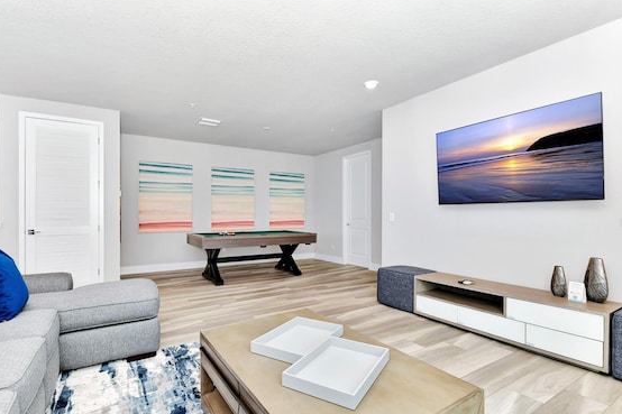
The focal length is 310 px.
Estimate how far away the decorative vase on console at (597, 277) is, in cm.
230.4
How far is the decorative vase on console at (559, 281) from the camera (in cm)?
248.8
